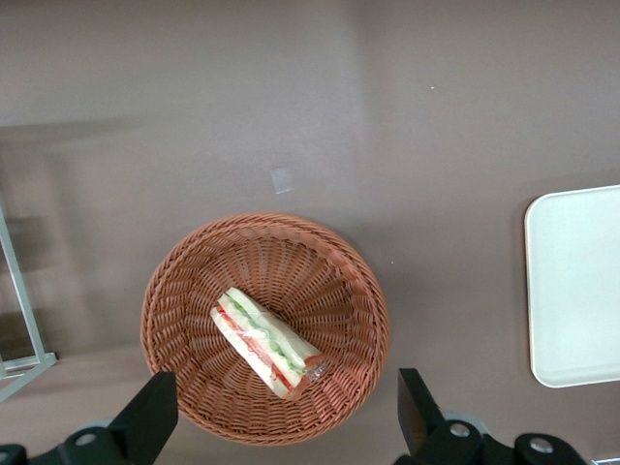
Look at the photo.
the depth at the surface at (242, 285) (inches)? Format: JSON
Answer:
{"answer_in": 18.8}
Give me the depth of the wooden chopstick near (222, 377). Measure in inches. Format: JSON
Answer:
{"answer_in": null}
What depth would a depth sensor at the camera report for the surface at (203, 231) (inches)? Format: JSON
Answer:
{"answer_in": 16.5}
